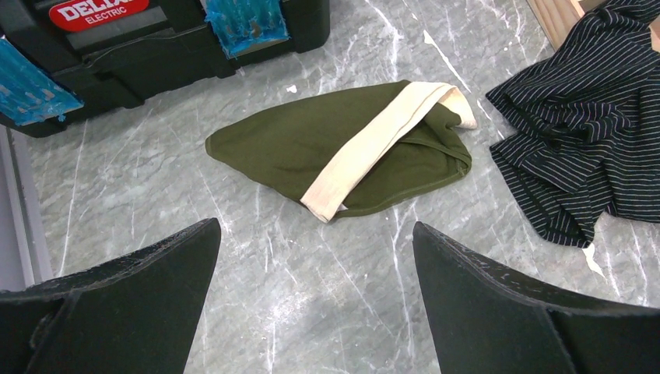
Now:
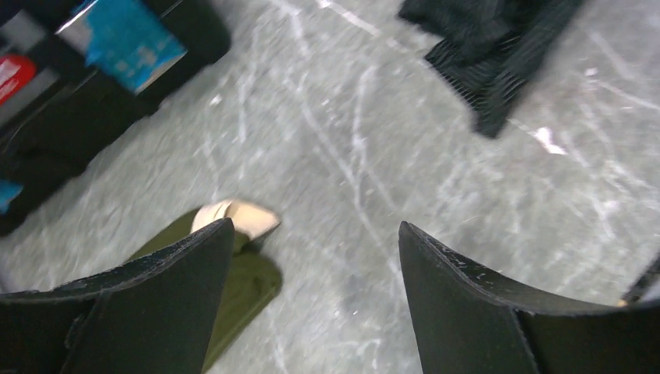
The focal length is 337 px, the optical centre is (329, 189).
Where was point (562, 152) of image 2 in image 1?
[600, 272]
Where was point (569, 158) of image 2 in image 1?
[604, 280]
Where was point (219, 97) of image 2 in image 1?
[295, 88]
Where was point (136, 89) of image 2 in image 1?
[230, 54]
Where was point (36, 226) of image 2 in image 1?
[76, 139]
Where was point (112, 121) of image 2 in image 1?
[187, 71]
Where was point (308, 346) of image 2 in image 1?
[301, 358]
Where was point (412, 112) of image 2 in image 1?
[475, 178]
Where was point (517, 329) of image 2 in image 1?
on the gripper
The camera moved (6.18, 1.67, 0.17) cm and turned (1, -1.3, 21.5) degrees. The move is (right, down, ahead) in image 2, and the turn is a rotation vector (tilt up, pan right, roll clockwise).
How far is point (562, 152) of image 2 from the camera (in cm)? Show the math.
Same point in image 1: (600, 272)
Lens distortion: small
Without the rotation = (600, 272) rotated by (-1, 1.3, -21.5) degrees = (626, 171)
Disparity in x = 626 - 562 = 64 px
Pixels from centre = 626 - 329 = 297 px
Depth = (focal length * move right - pixels from centre * move ahead) / disparity = (337 * 6.18 - 297 * 0.17) / 64 = (2082.66 - 50.49) / 64 = 2032.17 / 64 = 31.8 cm
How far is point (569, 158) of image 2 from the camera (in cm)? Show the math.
Same point in image 1: (604, 280)
Lens distortion: small
Without the rotation = (604, 280) rotated by (-1, 1.3, -21.5) degrees = (633, 177)
Disparity in x = 633 - 569 = 64 px
Pixels from centre = 633 - 329 = 304 px
Depth = (focal length * move right - pixels from centre * move ahead) / disparity = (337 * 6.18 - 304 * 0.17) / 64 = (2082.66 - 51.68) / 64 = 2030.98 / 64 = 31.7 cm
